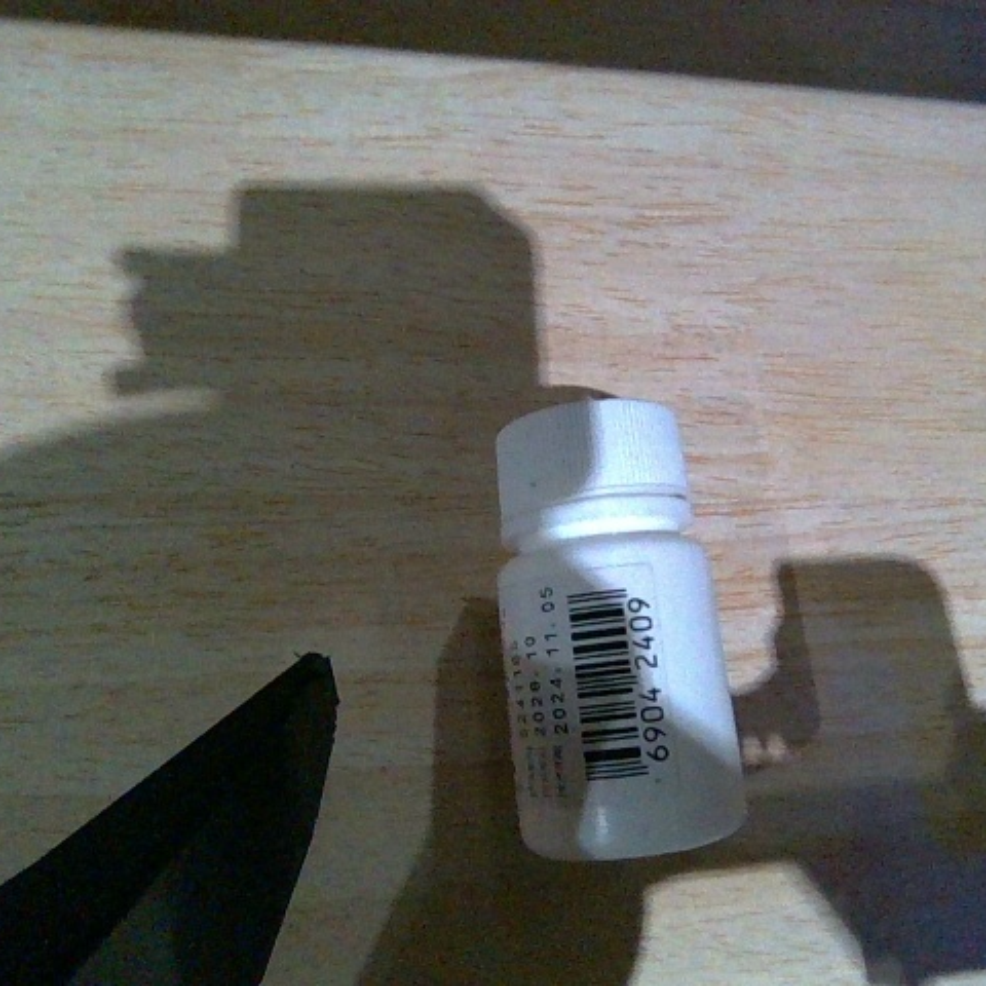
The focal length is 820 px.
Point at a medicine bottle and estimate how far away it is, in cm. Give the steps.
Location: (613, 635)
Edges: (587, 402), (637, 857)
Size in the image = √((637 - 587)² + (857 - 402)²) = 458 px
Actual size ≈ 5.4 cm
Distance from the camera = focal length × actual size / size in the image = 820 × 5.4 / 458 = 9.7 cm
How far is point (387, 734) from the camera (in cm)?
11.8
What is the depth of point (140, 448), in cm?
12.3
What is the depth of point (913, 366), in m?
0.144
